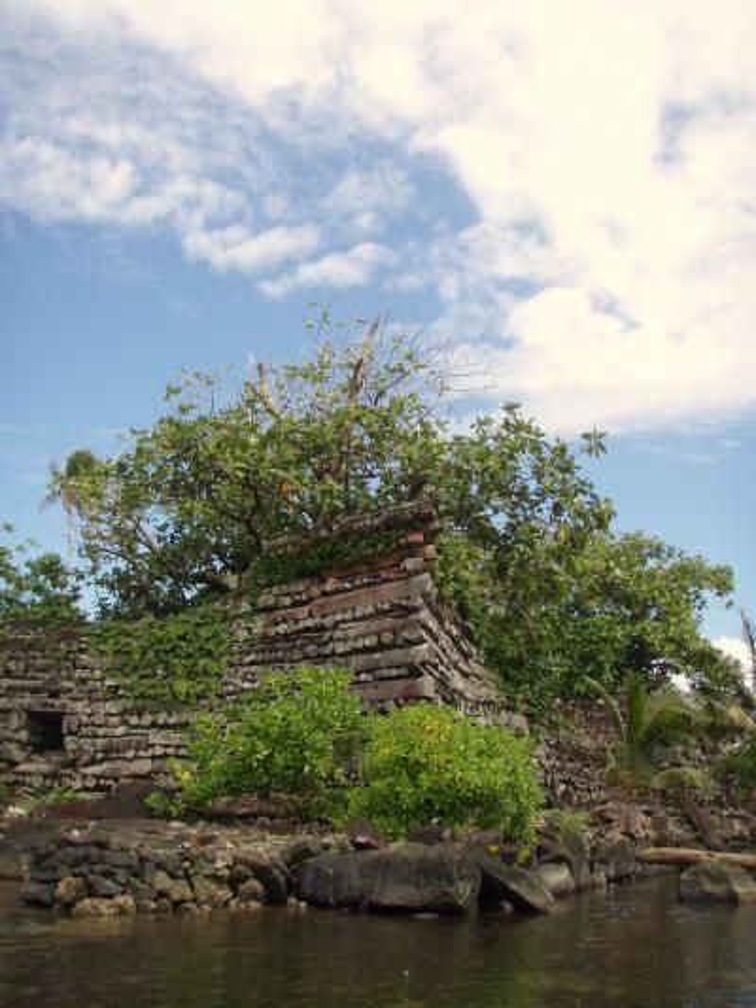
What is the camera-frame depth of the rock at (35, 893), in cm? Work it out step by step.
Opposite edges: (20, 895), (54, 895)
Actual size across the line of sight ≈ 30.7 cm
Size in pixels = 54 - 20 = 34 px
Focal length ≈ 950 px
Depth = focal length * actual size / size in pixels = 950 * 30.7 / 34 = 857.8 cm
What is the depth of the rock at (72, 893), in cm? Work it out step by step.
Opposite edges: (69, 876), (69, 910)
Actual size across the line of sight ≈ 29.3 cm
Size in pixels = 910 - 876 = 34 px
Depth = focal length * actual size / size in pixels = 950 * 29.3 / 34 = 818.7 cm
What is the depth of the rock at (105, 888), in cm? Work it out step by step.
Opposite edges: (85, 884), (120, 888)
Actual size across the line of sight ≈ 31.8 cm
Size in pixels = sqrt((120 - 85)^2 + (888 - 884)^2) = 35 px
Depth = focal length * actual size / size in pixels = 950 * 31.8 / 35 = 863.1 cm
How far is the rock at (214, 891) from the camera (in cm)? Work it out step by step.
Opposite edges: (190, 883), (232, 896)
Actual size across the line of sight ≈ 40.5 cm
Size in pixels = sqrt((232 - 190)^2 + (896 - 883)^2) = 44 px
Depth = focal length * actual size / size in pixels = 950 * 40.5 / 44 = 874.4 cm
